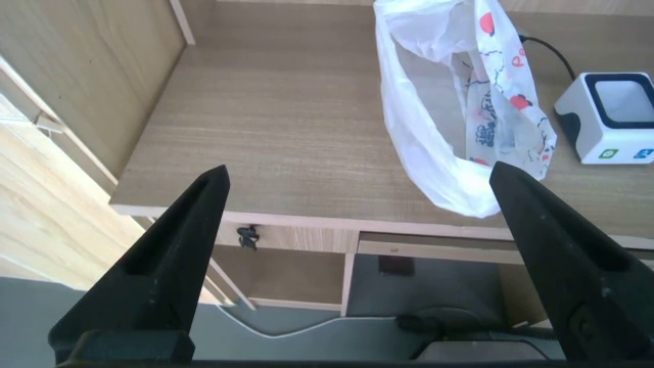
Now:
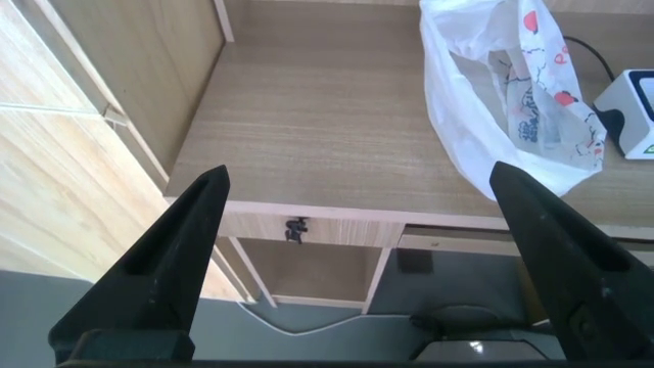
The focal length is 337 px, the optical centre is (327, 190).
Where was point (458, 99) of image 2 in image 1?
[403, 104]
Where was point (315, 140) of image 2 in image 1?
[267, 145]
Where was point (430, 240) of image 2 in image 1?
[389, 246]
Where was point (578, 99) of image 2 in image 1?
[533, 103]
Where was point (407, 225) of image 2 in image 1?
[361, 232]
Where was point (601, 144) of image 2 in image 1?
[550, 150]
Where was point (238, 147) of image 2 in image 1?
[189, 153]
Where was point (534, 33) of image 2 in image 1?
[491, 35]
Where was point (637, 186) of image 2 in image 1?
[591, 191]
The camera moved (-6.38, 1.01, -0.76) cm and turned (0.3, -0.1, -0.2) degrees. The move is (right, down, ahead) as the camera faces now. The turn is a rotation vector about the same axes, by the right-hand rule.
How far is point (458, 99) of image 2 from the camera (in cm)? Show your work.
In image 1: (403, 104)
Lens distortion: small
With the camera's turn undone = (403, 104) rotated by (-0.3, 0.1, 0.2) degrees = (404, 106)
Parallax in x = 404 − 458 = -54 px
Pixels from centre = 404 − 327 = 77 px
Depth = (focal length × move right − pixels from centre × move ahead) / parallax = (337 × (-6.38) − 77 × (-0.76)) / (-54) = (-2150.06 − (-58.52)) / (-54) = -2091.54 / (-54) = 38.7 cm
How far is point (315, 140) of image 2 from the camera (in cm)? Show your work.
In image 1: (267, 145)
Lens distortion: small
With the camera's turn undone = (267, 145) rotated by (-0.3, 0.1, 0.2) degrees = (268, 147)
Parallax in x = 268 − 315 = -47 px
Pixels from centre = 268 − 327 = -59 px
Depth = (focal length × move right − pixels from centre × move ahead) / parallax = (337 × (-6.38) − (-59) × (-0.76)) / (-47) = (-2150.06 − 44.84) / (-47) = -2194.9 / (-47) = 46.7 cm
